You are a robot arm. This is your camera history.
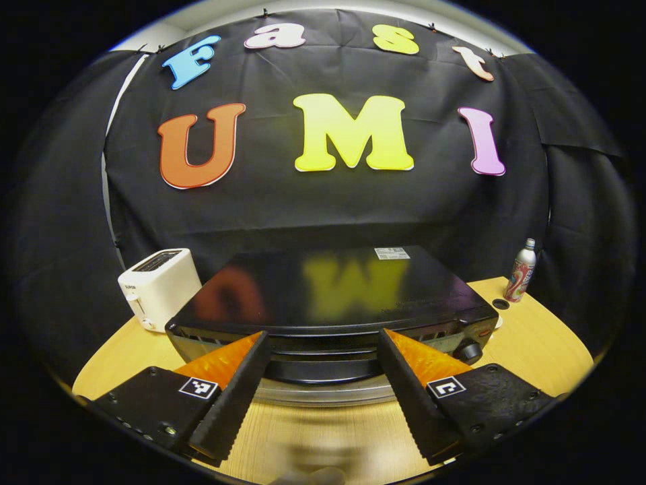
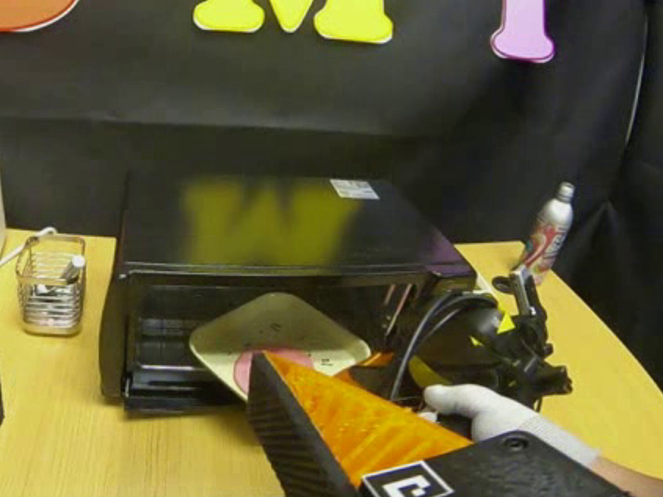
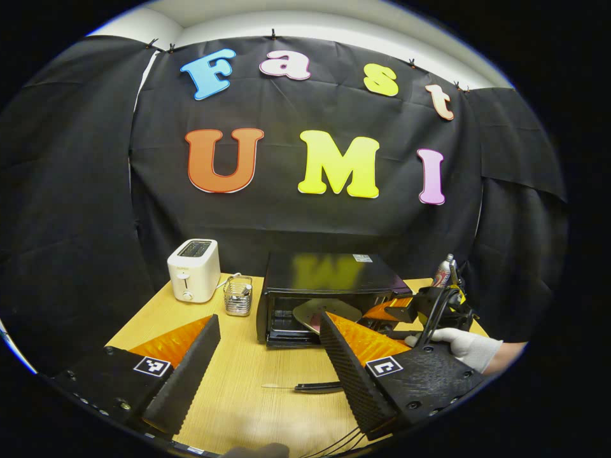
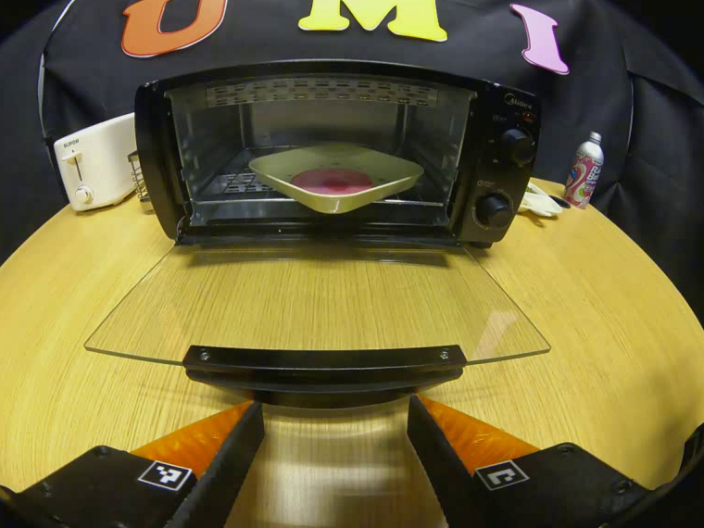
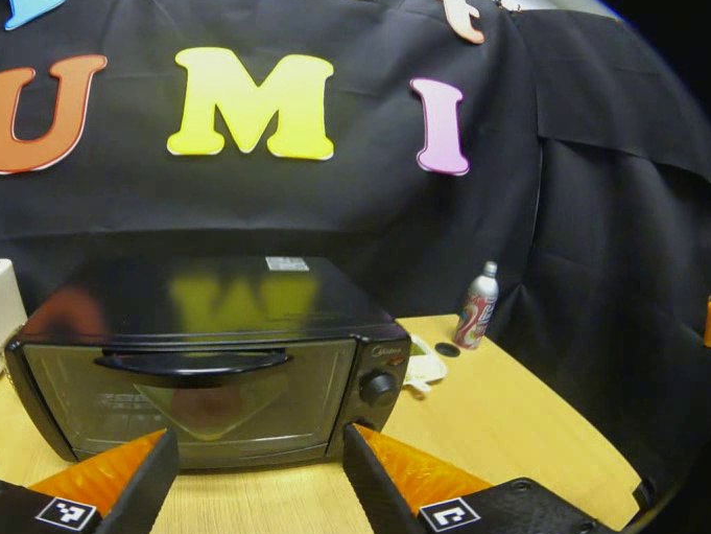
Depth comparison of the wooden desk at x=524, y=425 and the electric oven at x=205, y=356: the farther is the wooden desk.
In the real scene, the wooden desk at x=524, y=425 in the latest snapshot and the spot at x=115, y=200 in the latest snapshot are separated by 784 mm, point to point.
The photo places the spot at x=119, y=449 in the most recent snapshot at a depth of 87 mm.
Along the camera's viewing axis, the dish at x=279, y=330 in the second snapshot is 464 mm out.
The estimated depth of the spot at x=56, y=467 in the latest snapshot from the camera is 166 mm.
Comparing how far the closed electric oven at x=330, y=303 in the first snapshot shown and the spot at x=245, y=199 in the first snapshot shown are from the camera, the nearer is the closed electric oven at x=330, y=303 in the first snapshot shown.
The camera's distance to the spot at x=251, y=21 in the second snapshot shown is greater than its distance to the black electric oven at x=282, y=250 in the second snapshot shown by 256 mm.
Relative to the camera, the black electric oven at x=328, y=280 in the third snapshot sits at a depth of 386 mm.
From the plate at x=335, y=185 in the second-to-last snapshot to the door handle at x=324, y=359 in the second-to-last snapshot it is 171 mm.
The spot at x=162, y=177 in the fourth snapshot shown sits 198 mm from the camera.
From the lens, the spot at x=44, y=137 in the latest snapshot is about 365 mm away.
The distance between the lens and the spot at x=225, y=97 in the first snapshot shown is 447 mm.
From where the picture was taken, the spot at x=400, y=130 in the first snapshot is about 497 mm away.
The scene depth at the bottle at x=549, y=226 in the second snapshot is 712 mm.
